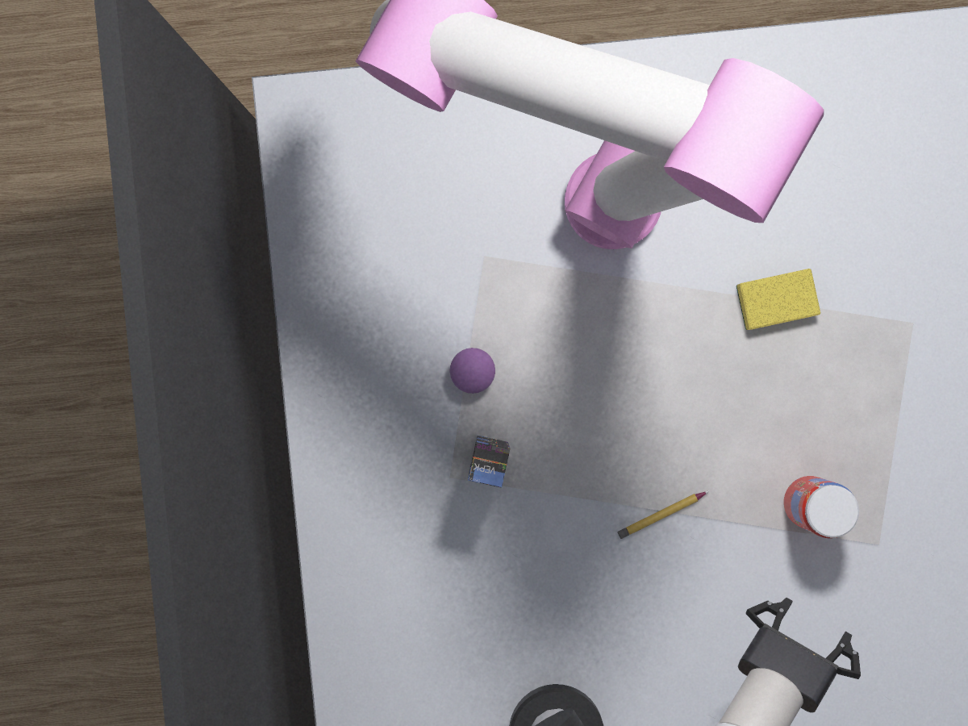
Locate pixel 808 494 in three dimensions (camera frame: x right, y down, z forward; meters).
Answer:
(0.383, 0.155, 2.007)

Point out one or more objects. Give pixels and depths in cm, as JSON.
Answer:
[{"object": "pen", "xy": [661, 515], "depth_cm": 212.6}, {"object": "box", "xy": [489, 461], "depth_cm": 195.0}]

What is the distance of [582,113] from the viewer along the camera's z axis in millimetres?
1423

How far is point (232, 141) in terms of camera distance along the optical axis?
7.411 feet

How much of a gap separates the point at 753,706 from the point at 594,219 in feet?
1.928

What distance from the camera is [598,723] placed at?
2.103 meters

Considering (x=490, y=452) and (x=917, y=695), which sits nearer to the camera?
(x=490, y=452)

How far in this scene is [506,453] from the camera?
76.79 inches

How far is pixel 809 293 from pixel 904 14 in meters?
0.376

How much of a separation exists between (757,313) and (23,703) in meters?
1.425

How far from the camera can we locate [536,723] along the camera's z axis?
207.0 centimetres

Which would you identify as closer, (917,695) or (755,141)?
(755,141)

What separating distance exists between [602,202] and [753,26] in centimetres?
96.1

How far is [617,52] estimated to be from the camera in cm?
214.2

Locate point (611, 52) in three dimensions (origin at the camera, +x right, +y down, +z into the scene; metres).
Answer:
(0.160, -0.390, 2.142)

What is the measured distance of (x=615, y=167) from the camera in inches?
72.92

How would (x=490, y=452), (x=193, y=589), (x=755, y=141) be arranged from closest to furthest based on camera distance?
1. (x=755, y=141)
2. (x=193, y=589)
3. (x=490, y=452)

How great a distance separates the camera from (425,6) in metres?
1.503
